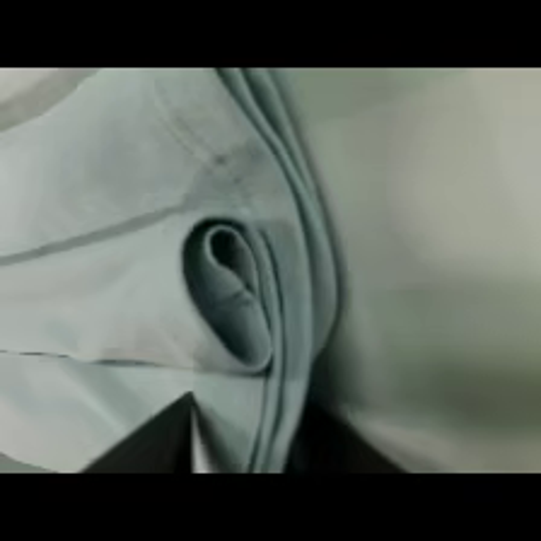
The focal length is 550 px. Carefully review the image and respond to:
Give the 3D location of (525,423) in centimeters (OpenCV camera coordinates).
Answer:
(7.0, 3.0, 13.4)

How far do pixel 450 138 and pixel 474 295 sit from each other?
36 millimetres

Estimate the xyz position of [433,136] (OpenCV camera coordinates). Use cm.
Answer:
(4.3, -3.5, 12.0)

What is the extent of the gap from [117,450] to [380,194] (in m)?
0.091

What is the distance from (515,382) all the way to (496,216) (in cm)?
4.0

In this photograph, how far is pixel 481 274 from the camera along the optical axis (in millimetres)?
124

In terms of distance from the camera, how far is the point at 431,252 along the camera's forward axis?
129mm

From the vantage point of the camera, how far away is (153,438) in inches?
5.92

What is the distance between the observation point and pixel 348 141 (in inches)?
5.07

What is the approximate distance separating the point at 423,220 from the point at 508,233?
0.69 inches

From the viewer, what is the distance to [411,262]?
13.3cm

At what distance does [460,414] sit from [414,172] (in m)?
0.063

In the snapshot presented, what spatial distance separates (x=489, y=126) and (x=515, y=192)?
1.5 centimetres

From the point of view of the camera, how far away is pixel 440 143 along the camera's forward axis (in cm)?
11.9

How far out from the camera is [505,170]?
114 mm

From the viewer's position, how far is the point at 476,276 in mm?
125

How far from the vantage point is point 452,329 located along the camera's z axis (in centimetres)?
13.4

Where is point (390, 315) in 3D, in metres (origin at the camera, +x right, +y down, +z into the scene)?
(0.040, 0.004, 0.142)
